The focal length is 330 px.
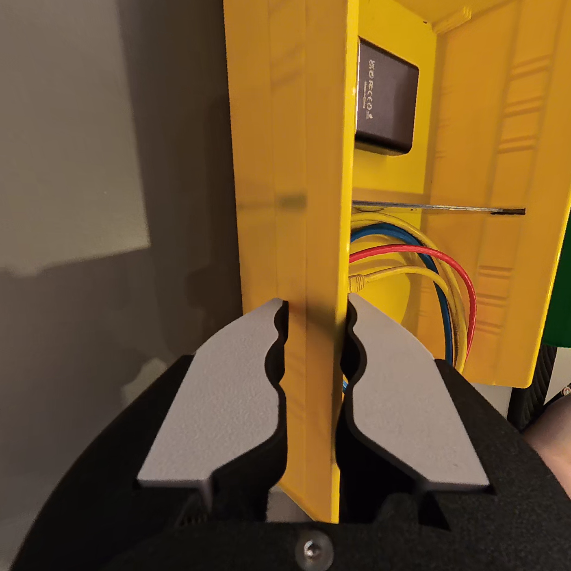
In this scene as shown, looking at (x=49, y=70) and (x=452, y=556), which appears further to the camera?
(x=49, y=70)

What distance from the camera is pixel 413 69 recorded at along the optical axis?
0.220 metres

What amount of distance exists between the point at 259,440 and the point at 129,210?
0.136 m

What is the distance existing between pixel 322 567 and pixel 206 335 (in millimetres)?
158

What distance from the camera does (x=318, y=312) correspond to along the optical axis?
0.127m

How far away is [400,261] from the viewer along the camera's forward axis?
261 millimetres

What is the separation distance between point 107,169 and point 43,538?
0.476 feet

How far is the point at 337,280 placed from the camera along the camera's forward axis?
0.379 feet

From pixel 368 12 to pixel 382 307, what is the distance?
19.5 centimetres

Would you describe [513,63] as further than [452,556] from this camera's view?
Yes

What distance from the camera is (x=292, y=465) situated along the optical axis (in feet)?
0.528

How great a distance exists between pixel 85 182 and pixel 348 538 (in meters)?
0.166

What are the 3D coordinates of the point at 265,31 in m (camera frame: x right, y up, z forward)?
(-0.006, 0.095, 0.139)

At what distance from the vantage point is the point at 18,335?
0.489 ft

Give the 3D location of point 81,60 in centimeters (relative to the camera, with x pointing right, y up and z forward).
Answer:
(-8.0, 8.8, 15.1)

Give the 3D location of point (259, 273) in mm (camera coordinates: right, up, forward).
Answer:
(-12, 4, 165)

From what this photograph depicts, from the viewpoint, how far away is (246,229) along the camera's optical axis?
0.170 m

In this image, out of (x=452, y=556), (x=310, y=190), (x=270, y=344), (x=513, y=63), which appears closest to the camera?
(x=452, y=556)

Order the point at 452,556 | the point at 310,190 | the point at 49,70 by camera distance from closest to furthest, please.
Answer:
the point at 452,556
the point at 310,190
the point at 49,70

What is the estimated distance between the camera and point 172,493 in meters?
0.059

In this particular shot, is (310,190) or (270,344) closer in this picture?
(270,344)

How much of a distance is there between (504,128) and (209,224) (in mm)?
219

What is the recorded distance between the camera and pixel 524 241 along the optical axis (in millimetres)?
230
